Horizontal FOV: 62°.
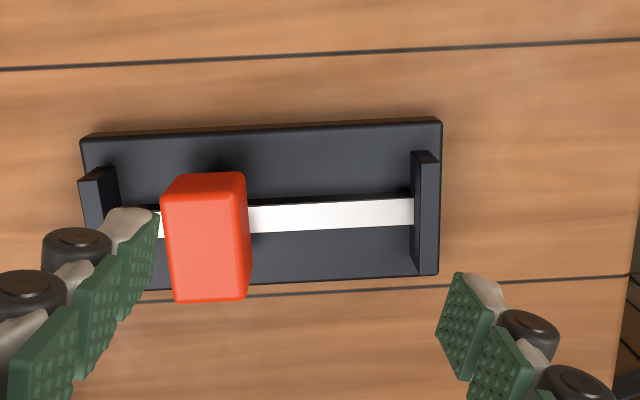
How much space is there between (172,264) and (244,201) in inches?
1.76

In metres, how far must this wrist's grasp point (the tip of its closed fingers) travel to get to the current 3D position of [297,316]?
0.188

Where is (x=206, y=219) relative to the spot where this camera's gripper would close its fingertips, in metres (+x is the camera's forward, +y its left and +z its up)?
(0.089, 0.046, 0.018)

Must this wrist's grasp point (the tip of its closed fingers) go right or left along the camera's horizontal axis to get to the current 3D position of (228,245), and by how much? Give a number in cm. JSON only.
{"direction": "left", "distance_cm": 3.7}

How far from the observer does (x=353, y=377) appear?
345 millimetres

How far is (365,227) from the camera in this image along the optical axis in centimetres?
28.0

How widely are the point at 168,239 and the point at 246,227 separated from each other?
1.54 inches

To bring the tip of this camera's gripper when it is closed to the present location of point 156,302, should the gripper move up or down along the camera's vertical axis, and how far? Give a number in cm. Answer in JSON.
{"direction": "down", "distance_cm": 3.6}

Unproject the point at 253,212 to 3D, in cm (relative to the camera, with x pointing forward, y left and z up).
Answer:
(27.6, 3.4, -0.6)

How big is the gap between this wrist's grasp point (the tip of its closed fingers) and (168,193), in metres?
0.111

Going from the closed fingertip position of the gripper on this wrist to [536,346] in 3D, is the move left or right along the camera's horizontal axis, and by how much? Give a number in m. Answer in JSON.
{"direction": "right", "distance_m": 0.056}

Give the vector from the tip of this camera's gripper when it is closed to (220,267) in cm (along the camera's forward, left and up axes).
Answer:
(9.6, 4.1, -0.4)

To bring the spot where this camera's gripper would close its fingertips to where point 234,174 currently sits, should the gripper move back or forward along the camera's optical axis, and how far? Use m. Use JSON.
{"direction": "forward", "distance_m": 0.112}

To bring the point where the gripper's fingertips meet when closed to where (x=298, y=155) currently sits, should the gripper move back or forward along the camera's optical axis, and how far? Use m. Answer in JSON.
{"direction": "forward", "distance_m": 0.132}

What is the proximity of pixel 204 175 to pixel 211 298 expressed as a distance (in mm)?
59

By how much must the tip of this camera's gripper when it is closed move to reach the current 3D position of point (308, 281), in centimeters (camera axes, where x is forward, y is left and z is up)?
(15.6, 0.2, -2.0)

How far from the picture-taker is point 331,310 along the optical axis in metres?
0.329

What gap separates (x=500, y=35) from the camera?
0.922ft

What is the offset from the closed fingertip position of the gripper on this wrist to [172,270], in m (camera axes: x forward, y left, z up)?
(0.096, 0.063, -0.006)

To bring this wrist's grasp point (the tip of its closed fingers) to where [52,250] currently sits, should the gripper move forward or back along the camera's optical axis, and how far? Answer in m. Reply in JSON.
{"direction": "back", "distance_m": 0.030}
